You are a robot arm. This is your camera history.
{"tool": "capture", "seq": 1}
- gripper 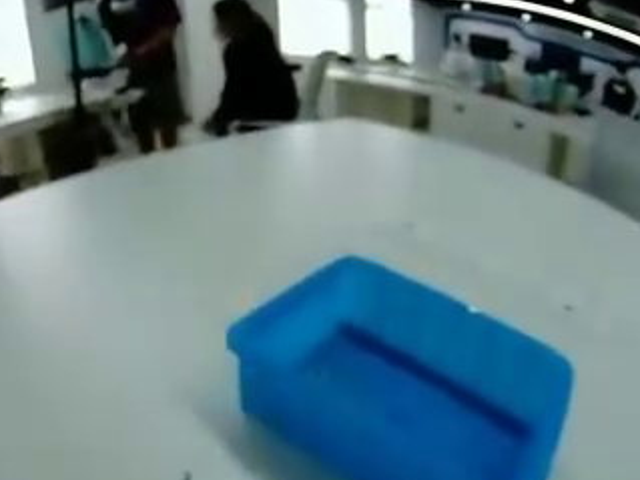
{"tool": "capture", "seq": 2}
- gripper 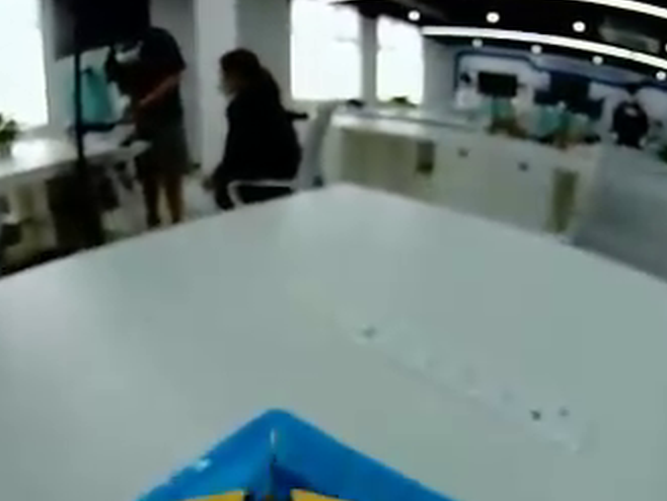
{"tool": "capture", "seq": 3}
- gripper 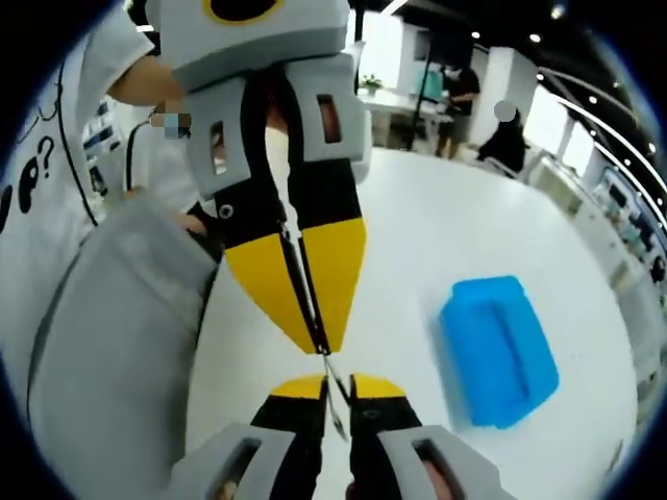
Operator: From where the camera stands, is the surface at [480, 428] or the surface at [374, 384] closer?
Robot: the surface at [374, 384]
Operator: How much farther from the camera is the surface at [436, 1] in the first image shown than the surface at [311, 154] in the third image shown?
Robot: 5.54 meters
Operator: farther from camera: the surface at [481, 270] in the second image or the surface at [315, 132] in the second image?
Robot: the surface at [315, 132] in the second image
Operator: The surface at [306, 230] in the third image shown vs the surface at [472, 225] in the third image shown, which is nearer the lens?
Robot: the surface at [306, 230] in the third image shown
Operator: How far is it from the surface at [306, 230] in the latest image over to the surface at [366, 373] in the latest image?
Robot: 0.19 meters
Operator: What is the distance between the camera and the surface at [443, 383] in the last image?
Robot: 0.20 meters
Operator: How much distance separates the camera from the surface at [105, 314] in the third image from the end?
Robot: 0.29 meters
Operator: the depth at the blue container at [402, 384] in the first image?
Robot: 0.26 meters
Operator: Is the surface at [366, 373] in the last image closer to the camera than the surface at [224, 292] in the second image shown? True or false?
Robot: true
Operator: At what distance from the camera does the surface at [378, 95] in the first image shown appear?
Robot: 3.48 meters
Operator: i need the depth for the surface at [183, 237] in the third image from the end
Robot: 0.42 meters
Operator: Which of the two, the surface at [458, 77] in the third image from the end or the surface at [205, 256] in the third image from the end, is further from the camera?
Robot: the surface at [458, 77] in the third image from the end
